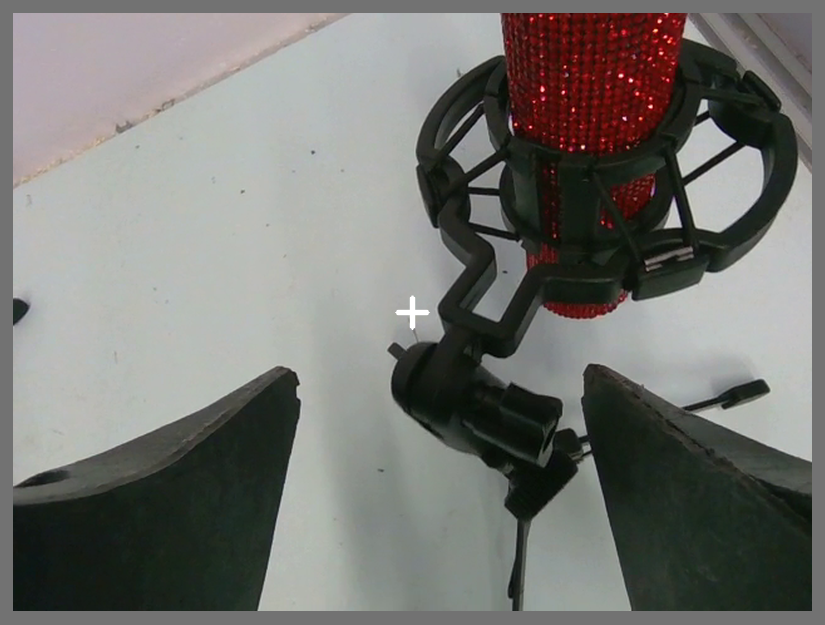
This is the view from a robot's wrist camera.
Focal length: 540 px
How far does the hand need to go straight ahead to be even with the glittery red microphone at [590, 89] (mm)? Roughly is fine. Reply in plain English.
28 mm from the fingertips.
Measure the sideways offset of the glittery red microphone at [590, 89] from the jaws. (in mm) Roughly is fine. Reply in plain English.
Close to 32 mm to the right.
